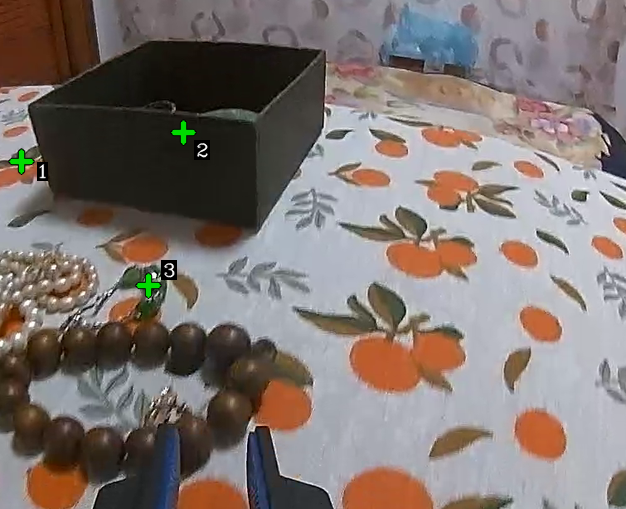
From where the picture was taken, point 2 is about 21.7 cm away.
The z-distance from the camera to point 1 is 30.1 cm.
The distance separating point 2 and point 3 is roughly 7.0 cm.
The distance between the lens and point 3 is 20.6 cm.
